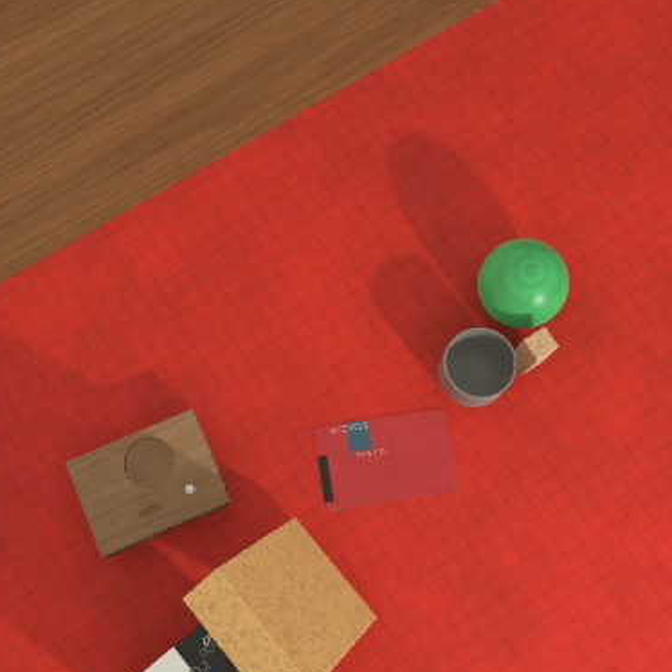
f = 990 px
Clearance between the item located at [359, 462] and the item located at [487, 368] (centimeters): 0.9
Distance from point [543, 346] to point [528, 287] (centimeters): 3.7
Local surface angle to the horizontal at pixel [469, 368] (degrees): 0
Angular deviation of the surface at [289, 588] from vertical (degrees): 26
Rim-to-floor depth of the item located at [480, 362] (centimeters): 3.0
